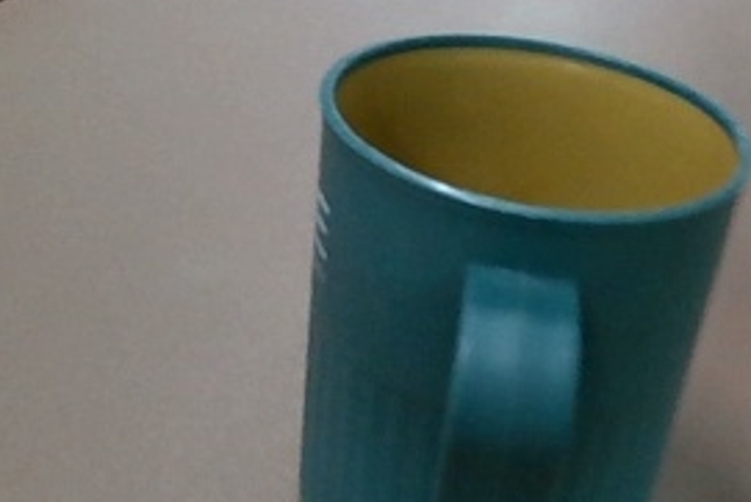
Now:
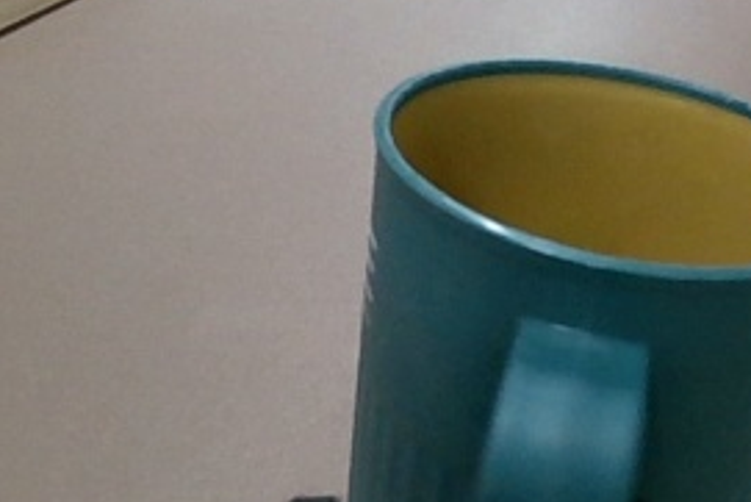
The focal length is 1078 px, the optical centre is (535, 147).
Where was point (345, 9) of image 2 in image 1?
out of view
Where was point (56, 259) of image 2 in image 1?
[35, 217]
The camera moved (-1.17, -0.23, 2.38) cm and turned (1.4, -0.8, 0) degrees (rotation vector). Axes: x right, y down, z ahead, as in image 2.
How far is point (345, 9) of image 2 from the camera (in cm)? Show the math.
Same point in image 1: out of view, so can't triangulate
Estimated depth ≈ 53.4 cm
